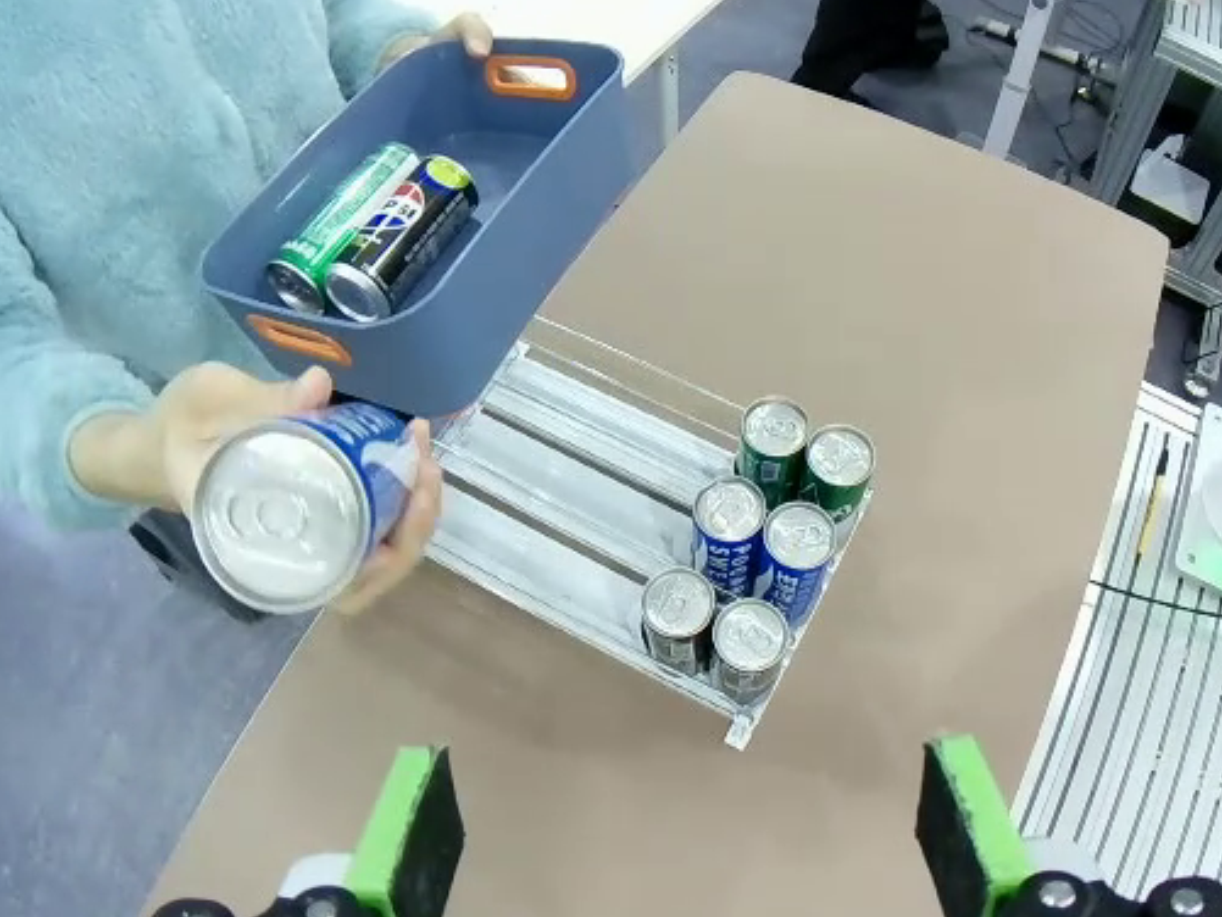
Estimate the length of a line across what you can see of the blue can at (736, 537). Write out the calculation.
Physical size ≈ 4.4 cm
Edges: (696, 537), (759, 537)
Size in the image = 759 - 696 = 63 px
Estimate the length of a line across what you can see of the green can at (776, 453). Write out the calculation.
Physical size ≈ 4.4 cm
Edges: (741, 449), (801, 457)
Size in the image = √((801 - 741)² + (457 - 449)²) = 61 px
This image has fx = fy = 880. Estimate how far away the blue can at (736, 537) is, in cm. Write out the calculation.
Distance = focal length · physical size / size in the image = 880 · 4.4 / 63 = 61.5 cm
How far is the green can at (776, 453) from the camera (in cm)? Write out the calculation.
Distance = focal length · physical size / size in the image = 880 · 4.4 / 61 = 63.5 cm
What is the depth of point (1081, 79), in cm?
243.6
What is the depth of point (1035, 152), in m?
2.299
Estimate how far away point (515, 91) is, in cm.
61.4
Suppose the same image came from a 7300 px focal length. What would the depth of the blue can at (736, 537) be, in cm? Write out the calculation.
Distance = focal length · physical size / size in the image = 7300 · 4.4 / 63 = 509.8 cm
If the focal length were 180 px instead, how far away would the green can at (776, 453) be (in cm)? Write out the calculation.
Distance = focal length · physical size / size in the image = 180 · 4.4 / 61 = 13.0 cm
